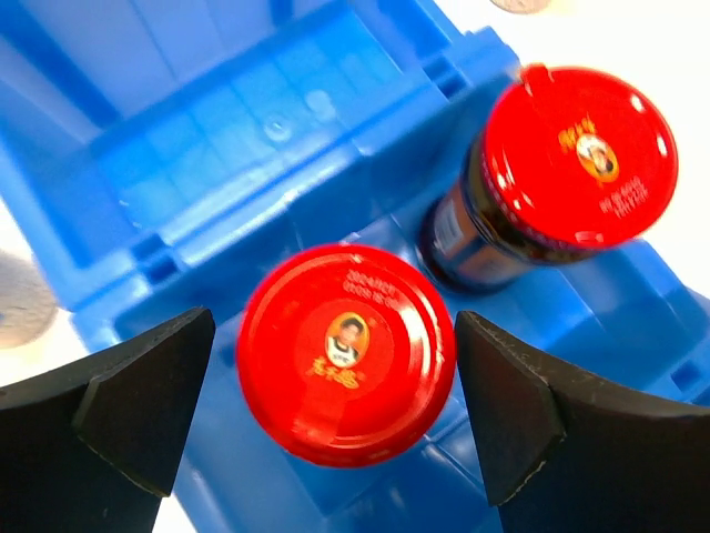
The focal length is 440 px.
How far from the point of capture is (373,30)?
30.1cm

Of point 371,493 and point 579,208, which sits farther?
point 371,493

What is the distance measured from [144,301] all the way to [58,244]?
39mm

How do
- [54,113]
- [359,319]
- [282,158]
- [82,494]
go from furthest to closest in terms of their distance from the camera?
[54,113]
[282,158]
[359,319]
[82,494]

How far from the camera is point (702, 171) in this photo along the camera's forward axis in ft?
0.963

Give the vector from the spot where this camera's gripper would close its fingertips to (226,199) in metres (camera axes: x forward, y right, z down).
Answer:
(0.015, -0.040, -0.044)

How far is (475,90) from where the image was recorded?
17.9 cm

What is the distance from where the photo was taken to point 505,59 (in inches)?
7.09

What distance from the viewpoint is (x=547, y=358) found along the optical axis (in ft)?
0.324

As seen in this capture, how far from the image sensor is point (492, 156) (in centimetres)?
14.3

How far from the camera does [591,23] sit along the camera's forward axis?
314 millimetres

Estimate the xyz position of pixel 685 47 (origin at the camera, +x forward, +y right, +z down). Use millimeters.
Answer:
(313, 245, -162)

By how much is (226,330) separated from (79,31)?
6.81 inches

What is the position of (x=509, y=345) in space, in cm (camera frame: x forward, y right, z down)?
(10.6, 4.0, 1.8)

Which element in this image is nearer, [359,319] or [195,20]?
[359,319]

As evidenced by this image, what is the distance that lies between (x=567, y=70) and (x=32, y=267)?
11.69 inches

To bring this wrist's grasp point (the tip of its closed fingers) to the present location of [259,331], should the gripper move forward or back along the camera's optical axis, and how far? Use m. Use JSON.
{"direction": "back", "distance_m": 0.022}

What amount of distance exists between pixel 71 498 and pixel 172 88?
0.896ft

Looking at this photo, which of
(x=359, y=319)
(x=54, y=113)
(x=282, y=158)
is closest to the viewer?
(x=359, y=319)

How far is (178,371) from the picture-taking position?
0.123 metres

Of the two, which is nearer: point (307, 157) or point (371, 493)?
point (307, 157)

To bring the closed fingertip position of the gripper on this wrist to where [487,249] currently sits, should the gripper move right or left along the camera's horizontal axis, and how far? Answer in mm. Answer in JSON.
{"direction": "right", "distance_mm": 64}

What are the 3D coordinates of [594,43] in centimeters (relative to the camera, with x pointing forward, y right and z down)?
(31.1, 17.9, -16.4)

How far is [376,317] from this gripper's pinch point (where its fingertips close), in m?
0.025

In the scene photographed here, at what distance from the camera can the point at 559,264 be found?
16.1cm

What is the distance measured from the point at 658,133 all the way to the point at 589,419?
126mm
